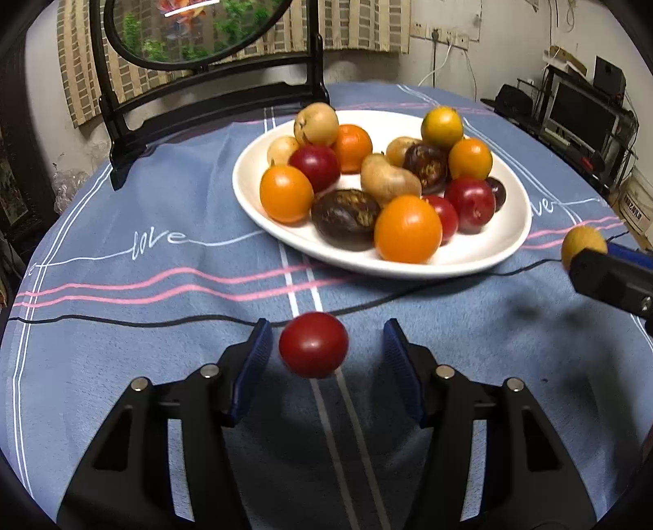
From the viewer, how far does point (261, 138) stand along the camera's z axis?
0.23 m

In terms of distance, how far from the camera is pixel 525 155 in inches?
10.77

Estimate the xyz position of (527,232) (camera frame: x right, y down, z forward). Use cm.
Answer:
(13.7, -1.8, 13.0)

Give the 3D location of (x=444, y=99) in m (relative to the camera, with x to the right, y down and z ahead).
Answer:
(0.255, -0.343, 0.419)

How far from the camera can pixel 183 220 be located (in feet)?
0.62

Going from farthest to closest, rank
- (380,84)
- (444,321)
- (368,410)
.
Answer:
(380,84)
(444,321)
(368,410)

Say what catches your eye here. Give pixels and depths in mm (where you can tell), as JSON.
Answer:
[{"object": "red tomato", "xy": [313, 345], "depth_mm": 102}, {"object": "white plate", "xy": [506, 241]}, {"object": "black cable", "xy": [163, 324]}, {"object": "blue tablecloth", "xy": [143, 367], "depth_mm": 110}]

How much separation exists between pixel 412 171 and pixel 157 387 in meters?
0.21

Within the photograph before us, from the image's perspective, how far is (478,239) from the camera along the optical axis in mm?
163

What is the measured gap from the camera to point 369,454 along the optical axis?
0.292ft

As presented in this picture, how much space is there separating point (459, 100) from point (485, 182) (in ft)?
1.49

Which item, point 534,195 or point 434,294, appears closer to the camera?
point 434,294

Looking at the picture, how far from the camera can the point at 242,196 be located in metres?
0.15

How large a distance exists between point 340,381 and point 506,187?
21.9 cm

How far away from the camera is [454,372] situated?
0.07 metres

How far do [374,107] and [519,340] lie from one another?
15.55 inches

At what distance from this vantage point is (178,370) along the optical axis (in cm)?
11.2
